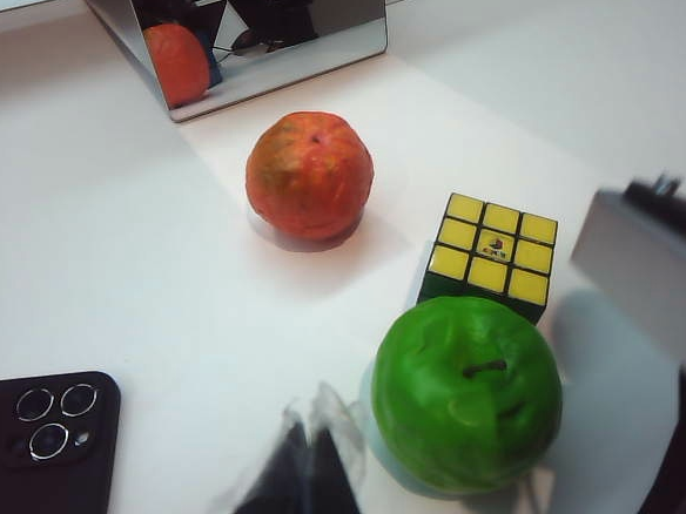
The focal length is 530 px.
**Suppose a check flags an error unless the black phone sits right of the gripper from the camera's view. Would the check pass?**
no

**If I put my fingers on the right side of the green apple, from the camera's view, are they between the green apple and the orange-red fruit at (x=309, y=174)?**
no

**Which way, right or left, would the black phone travel in the picture if someone kicked it straight at the green apple?**
right

